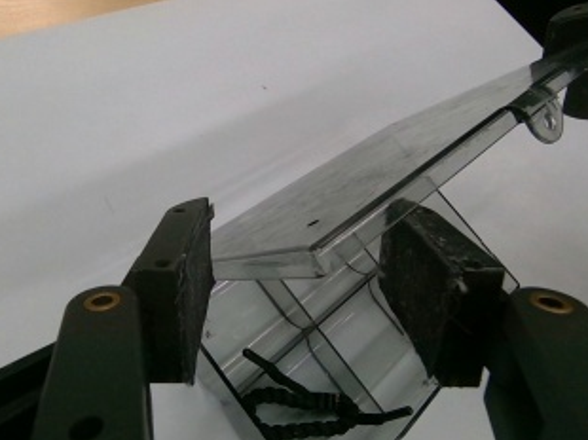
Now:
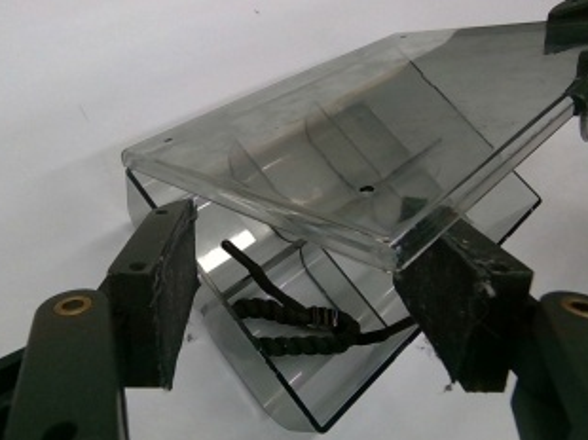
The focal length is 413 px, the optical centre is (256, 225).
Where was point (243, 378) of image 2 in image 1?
out of view
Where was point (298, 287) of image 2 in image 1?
[305, 371]
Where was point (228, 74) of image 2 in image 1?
[239, 160]
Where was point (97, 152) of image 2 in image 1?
[124, 248]
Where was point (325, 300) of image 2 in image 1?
[328, 380]
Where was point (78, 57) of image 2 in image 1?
[103, 151]
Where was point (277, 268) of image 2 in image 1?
[287, 357]
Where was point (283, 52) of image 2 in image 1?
[288, 132]
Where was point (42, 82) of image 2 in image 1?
[72, 179]
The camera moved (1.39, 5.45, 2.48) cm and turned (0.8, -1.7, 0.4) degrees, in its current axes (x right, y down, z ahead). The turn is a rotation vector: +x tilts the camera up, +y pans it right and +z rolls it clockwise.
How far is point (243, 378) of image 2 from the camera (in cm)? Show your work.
Same point in image 1: out of view, so can't triangulate
Depth by eye ~ 17.8 cm
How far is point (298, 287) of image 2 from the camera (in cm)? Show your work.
Same point in image 1: (305, 371)
Lens distortion: small
Without the rotation = (305, 371) rotated by (-0.8, 1.7, -0.4) degrees = (319, 378)
Shift in y = 378 - 287 = 91 px
Pixels from centre = 378 - 225 = 153 px
Depth = (focal length * move down - pixels from centre * move ahead) / shift = (413 * 5.45 - 153 * 2.48) / 91 = (2250.85 - 379.44) / 91 = 1871.41 / 91 = 20.6 cm
